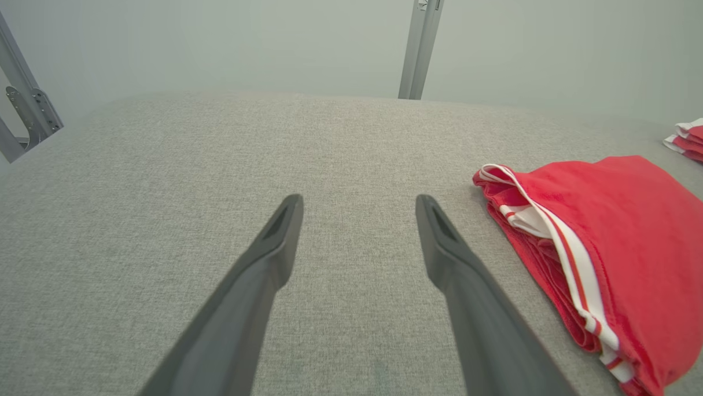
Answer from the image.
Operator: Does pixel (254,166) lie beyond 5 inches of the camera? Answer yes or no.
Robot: yes
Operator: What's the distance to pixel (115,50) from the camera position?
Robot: The distance between the lens and pixel (115,50) is 24.2 inches.
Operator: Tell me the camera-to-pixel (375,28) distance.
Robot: The camera sees pixel (375,28) at a depth of 25.0 inches.
